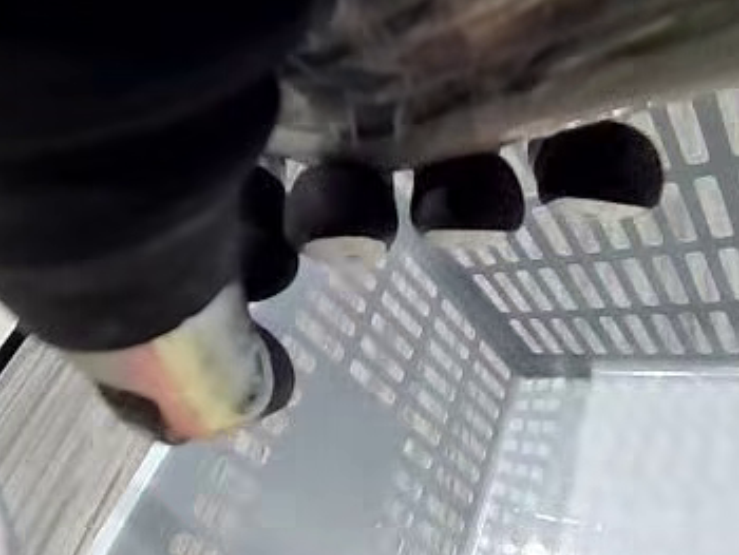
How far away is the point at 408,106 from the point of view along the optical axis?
0.285ft

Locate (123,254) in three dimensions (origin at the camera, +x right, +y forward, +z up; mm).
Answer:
(-25, 65, 2)

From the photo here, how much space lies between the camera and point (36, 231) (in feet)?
0.198

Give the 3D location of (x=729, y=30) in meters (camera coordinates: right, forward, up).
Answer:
(0.035, 0.063, 0.024)

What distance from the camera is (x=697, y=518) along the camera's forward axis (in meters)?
0.311

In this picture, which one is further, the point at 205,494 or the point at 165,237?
the point at 205,494

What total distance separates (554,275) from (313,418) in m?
0.144

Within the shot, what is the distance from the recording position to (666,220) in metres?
0.272

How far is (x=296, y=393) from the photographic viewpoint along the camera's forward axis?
0.265m

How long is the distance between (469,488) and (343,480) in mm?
101

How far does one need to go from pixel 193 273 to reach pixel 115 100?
0.084 ft

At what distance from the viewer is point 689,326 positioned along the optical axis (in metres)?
0.325

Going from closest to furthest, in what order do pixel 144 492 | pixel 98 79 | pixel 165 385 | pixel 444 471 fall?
pixel 98 79
pixel 165 385
pixel 144 492
pixel 444 471

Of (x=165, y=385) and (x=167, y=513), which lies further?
(x=167, y=513)

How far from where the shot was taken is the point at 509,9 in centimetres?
6.7

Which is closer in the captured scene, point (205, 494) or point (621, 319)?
point (205, 494)

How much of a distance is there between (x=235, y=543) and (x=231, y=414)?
159 millimetres

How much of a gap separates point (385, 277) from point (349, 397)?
2.30 inches

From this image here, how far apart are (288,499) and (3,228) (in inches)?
8.71

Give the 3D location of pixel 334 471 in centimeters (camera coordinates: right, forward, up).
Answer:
(-1.5, 28.3, -8.5)

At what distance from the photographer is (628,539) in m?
0.322

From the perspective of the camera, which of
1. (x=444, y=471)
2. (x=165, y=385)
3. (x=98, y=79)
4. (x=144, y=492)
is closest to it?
(x=98, y=79)

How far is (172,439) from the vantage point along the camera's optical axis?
103mm
